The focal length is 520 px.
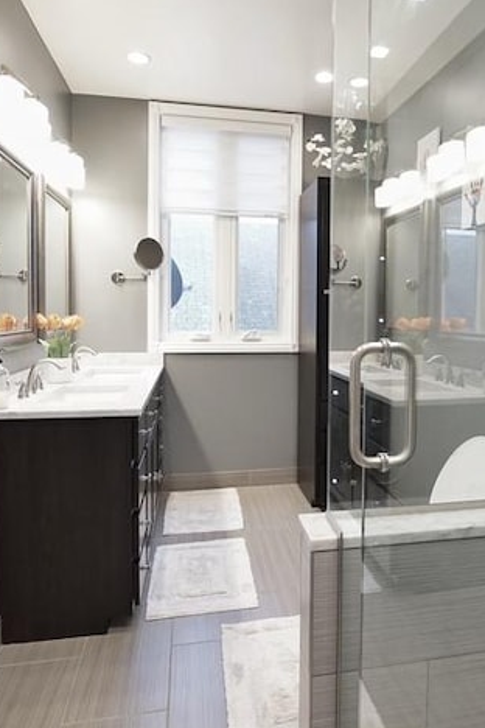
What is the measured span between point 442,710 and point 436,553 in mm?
341

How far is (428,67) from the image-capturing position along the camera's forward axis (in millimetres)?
1529

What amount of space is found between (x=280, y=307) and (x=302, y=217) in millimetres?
743

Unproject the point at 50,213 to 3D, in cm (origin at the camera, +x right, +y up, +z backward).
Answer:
(-108, 90, -307)

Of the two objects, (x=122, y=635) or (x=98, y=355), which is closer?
(x=122, y=635)

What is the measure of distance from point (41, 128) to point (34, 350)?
1.15 meters

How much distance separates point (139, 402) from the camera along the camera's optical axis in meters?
2.30

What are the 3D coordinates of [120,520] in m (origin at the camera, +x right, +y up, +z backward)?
(-0.46, -0.60, -2.20)

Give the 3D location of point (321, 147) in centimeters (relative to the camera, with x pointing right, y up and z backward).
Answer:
(61, 165, -368)

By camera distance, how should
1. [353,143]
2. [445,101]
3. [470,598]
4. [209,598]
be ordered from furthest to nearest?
[209,598] → [353,143] → [445,101] → [470,598]

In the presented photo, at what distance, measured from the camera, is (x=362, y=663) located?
1.29 meters

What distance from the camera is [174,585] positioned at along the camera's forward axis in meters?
2.57

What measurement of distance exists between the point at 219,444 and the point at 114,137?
7.59ft

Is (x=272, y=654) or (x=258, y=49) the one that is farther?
(x=258, y=49)

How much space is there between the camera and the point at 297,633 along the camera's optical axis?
2.17 meters

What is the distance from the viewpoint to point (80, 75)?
328cm

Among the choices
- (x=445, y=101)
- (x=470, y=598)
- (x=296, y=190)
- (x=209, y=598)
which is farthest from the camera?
(x=296, y=190)

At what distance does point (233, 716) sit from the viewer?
5.74 ft

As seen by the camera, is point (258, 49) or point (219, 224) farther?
point (219, 224)

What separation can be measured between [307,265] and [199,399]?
1.25 meters

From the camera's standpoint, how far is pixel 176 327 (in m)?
3.94

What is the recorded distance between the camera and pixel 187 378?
385 centimetres

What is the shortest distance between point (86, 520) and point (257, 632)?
2.67 feet
